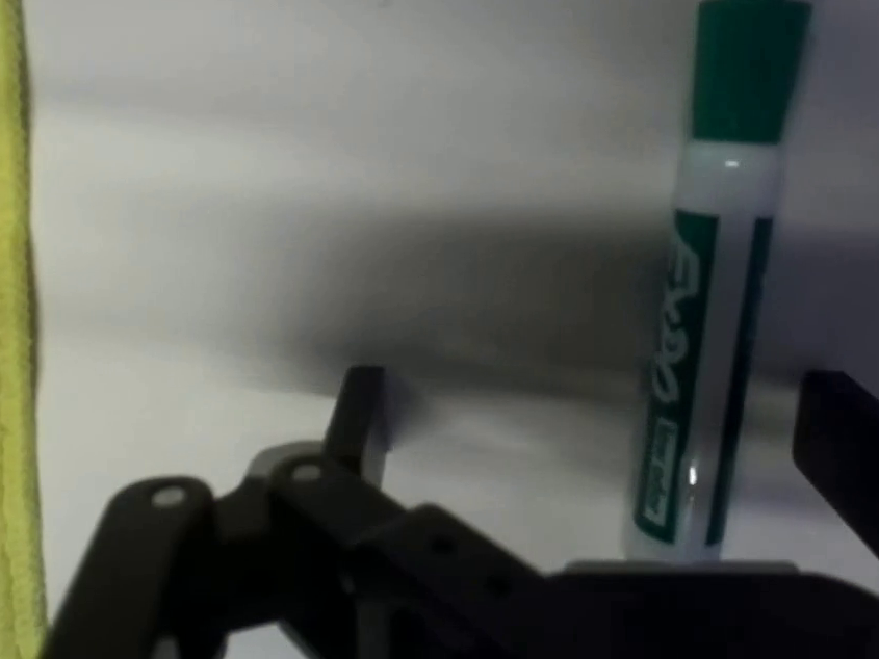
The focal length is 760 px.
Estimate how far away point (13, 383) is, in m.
0.156
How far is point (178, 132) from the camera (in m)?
0.144
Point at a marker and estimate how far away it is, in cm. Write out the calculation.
Pixel: (708, 326)
Endpoints: (667, 258), (764, 272)
Apparent size = √((764 − 667)² + (272 − 258)²) = 98 px
True size ≈ 1.7 cm
Depth = focal length × true size / apparent size = 760 × 1.7 / 98 = 13.2 cm
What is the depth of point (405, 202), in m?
0.147
